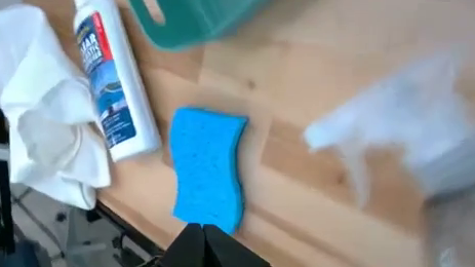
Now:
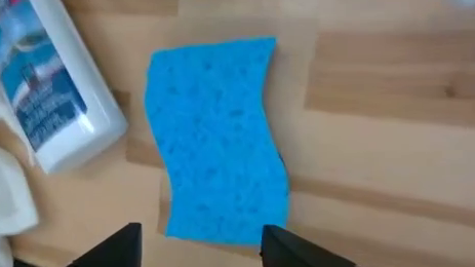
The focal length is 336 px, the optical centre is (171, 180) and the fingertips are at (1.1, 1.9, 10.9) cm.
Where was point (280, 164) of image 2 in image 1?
[235, 193]
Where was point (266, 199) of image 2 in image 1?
[225, 211]
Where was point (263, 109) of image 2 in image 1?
[229, 159]
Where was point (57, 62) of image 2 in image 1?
[124, 103]
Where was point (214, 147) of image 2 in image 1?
[203, 173]
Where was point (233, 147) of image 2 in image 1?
[212, 176]
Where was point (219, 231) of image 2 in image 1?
[201, 221]
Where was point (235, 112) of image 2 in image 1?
[214, 157]
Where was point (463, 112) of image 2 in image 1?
[341, 194]
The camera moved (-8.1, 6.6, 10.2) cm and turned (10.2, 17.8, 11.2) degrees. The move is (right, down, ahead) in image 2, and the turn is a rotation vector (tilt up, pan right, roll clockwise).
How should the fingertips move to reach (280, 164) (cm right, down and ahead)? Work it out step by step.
Same point in image 1: (235, 193)
Lens distortion: small
Corrected for the turn = (235, 193) rotated by (-10.2, -17.8, -11.2) degrees = (138, 251)
Parallax in x = 138 - 280 = -142 px
Pixels from centre = 138 - 171 = -33 px
Depth = (focal length * move right - pixels from centre * move ahead) / parallax = (336 * (-8.1) - (-33) * 10.2) / (-142) = (-2721.6 - (-336.6)) / (-142) = -2385 / (-142) = 16.8 cm
Right of the camera = (x - centre x) * depth / focal length = (280 - 171) * 16.8 / 336 = 5.5 cm
Down from the camera = (y - centre y) * depth / focal length = (164 - 180) * 16.8 / 336 = -0.8 cm
From the fingertips = (right, down, depth) - fingertips = (5.5, -0.8, 16.8) - (1.1, 1.9, 10.9) = (4.4, -2.7, 5.9) cm
Between the fingers? no
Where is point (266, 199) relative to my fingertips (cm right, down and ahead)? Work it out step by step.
Same point in image 1: (225, 211)
Lens distortion: small
Corrected for the turn = (225, 211) rotated by (-10.2, -17.8, -11.2) degrees = (131, 272)
Parallax in x = 131 - 266 = -135 px
Pixels from centre = 131 - 171 = -40 px
Depth = (focal length * move right - pixels from centre * move ahead) / parallax = (336 * (-8.1) - (-40) * 10.2) / (-135) = (-2721.6 - (-408)) / (-135) = -2313.6 / (-135) = 17.1 cm
Right of the camera = (x - centre x) * depth / focal length = (266 - 171) * 17.1 / 336 = 4.8 cm
Down from the camera = (y - centre y) * depth / focal length = (199 - 180) * 17.1 / 336 = 1.0 cm
From the fingertips = (right, down, depth) - fingertips = (4.8, 1.0, 17.1) - (1.1, 1.9, 10.9) = (3.7, -0.9, 6.2) cm
Between the fingers? no
